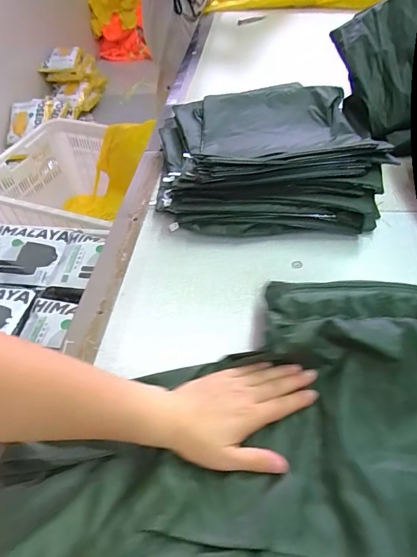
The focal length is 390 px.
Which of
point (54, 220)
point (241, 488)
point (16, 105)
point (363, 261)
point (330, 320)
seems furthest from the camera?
point (16, 105)

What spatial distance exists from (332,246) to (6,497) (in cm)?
47.5

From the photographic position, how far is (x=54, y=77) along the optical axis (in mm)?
2401

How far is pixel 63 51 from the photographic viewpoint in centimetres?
233.6

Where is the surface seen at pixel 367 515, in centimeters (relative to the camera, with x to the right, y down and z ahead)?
(13.1, 19.6, 32.2)

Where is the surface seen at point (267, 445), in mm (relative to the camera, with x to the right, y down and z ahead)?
(56, 158, 369)

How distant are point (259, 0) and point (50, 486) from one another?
5.123 ft

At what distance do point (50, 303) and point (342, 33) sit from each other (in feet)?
2.987

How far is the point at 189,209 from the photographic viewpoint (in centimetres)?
56.4

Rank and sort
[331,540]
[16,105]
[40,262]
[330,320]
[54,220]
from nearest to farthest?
[331,540] < [330,320] < [40,262] < [54,220] < [16,105]

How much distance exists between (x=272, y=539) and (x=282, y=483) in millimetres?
45

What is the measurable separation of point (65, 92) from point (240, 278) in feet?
7.733

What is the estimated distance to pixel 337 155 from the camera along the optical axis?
539 millimetres

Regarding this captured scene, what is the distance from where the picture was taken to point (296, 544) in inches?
12.50

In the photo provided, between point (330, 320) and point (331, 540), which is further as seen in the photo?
point (330, 320)

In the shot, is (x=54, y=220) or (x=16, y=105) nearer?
(x=54, y=220)

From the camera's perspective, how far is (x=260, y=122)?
74.1 cm

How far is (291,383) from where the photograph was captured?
1.338 ft

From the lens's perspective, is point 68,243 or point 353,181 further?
point 68,243

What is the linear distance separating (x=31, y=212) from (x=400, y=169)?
3.790 ft

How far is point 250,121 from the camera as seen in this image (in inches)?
29.14

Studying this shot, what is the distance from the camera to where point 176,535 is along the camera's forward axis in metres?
0.323

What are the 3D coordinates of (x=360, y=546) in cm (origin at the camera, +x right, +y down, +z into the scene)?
(12.1, 21.4, 31.1)
